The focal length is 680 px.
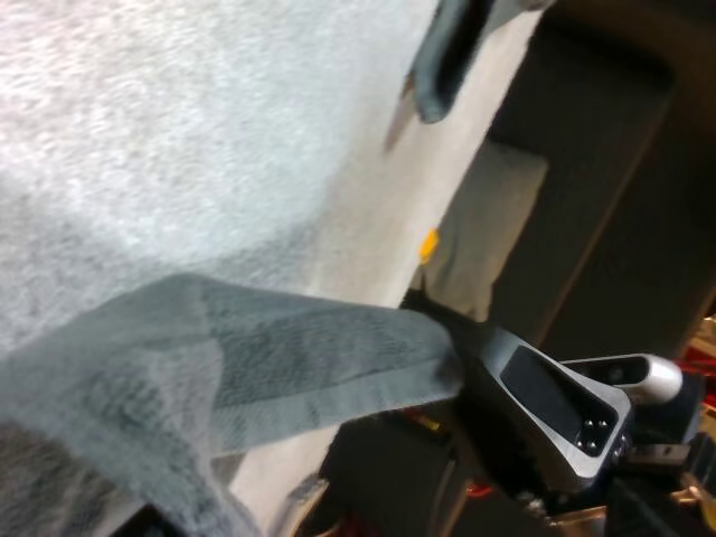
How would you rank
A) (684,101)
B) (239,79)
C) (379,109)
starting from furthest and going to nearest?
(684,101) > (379,109) > (239,79)

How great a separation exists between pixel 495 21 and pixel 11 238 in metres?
0.30

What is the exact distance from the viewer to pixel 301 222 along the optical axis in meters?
0.33

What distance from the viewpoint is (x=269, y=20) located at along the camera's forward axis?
0.21m

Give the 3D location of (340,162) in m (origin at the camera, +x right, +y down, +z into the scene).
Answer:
(-0.016, -0.059, 0.336)

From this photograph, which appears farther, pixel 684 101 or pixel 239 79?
pixel 684 101

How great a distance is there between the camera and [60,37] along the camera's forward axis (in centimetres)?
13.6

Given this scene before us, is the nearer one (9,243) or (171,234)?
(9,243)

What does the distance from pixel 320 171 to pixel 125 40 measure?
0.545 feet

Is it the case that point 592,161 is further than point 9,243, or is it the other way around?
point 592,161

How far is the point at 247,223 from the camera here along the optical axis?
0.883 feet

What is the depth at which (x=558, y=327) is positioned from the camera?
1033mm

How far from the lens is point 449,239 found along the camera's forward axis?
3.165ft

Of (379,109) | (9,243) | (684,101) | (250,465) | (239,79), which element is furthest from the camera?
(684,101)

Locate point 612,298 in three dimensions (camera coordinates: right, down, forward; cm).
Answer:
(35.4, 2.5, 101.4)

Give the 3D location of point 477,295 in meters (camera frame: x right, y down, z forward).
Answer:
(0.148, 0.021, 0.974)

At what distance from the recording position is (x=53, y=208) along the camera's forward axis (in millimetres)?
160

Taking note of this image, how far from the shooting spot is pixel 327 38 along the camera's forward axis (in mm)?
251

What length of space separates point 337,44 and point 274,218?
77 mm

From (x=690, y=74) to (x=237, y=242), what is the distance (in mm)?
798

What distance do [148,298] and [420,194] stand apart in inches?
15.71

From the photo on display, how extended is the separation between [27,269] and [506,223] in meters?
0.84

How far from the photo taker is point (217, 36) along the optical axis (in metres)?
0.19
